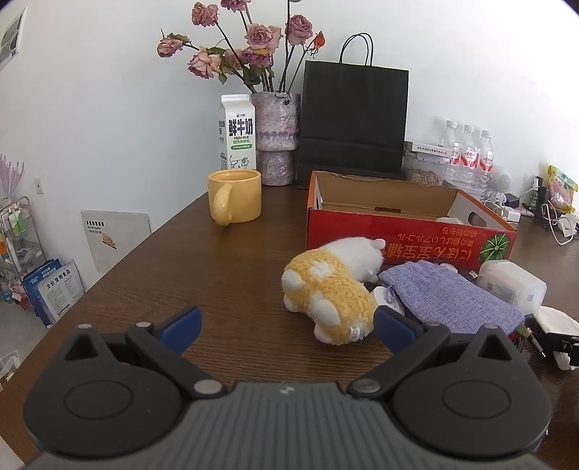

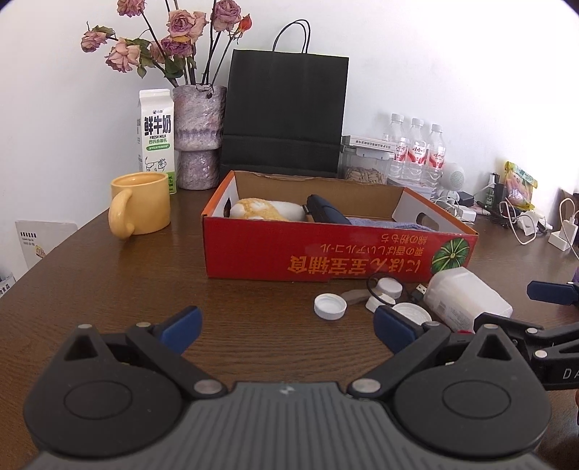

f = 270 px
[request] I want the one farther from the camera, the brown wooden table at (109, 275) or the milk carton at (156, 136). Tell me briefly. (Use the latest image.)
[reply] I'd go with the milk carton.
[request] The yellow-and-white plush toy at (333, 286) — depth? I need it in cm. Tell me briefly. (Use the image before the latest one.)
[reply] Estimated at 21.8cm.
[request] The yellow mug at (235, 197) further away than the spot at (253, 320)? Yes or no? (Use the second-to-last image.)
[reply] yes
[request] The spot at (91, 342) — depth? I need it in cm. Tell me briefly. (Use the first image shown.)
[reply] 6.9cm from the camera.
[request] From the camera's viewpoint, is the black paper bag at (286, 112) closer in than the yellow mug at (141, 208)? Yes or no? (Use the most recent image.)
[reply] no
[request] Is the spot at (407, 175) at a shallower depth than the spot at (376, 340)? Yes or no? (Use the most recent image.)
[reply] no
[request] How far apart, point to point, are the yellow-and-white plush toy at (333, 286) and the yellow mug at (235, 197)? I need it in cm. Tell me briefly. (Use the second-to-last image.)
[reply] Roughly 27.1cm.
